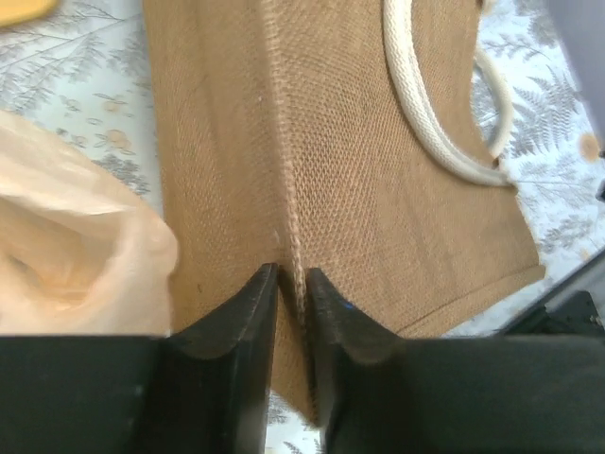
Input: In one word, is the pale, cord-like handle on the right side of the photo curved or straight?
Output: Curved
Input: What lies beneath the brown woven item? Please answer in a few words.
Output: A white surface with a floral pattern
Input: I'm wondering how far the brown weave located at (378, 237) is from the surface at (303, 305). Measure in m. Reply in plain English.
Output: Somewhere around 0.078 m.
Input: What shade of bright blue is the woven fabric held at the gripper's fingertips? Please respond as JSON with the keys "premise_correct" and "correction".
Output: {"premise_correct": false, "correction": "The woven fabric is brown, not bright blue."}
